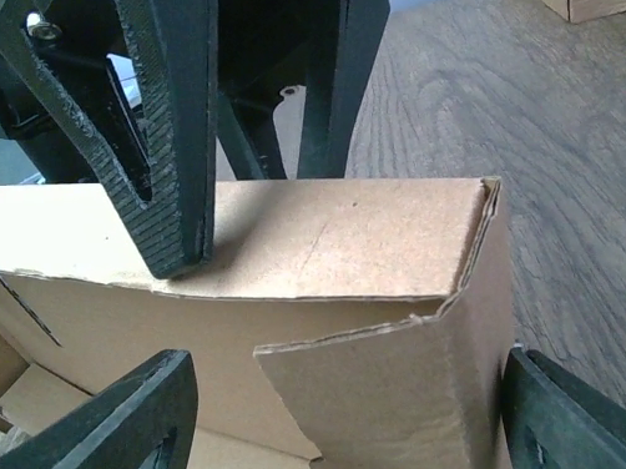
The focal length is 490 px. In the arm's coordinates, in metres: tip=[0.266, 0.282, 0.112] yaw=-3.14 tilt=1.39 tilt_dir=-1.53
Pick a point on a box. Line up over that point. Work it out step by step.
Box: at (369, 397)
Where the gripper would land: (348, 379)
Offset right in the image ≈ 0.006 m
Offset up in the image ≈ -0.008 m
Image right, in the arm's axes = (cos(yaw), sin(yaw)) = (cos(-3.14), sin(-3.14)) = (-1.000, -0.002)
Image up, in the arm's axes = (-sin(yaw), cos(yaw)) = (0.002, -1.000)
Move = offset right × image right + offset up × image up = 0.006 × (-1.000, -0.002) + (-0.008) × (0.002, -1.000) = (-0.006, 0.008) m
Goal = tip + move = (0.266, 0.282) + (-0.006, 0.008) = (0.260, 0.290) m
Length of the move = √((-0.006)² + 0.008²) = 0.010 m
Lined up to begin with (within 0.02 m)? 0.010 < 0.02, so yes
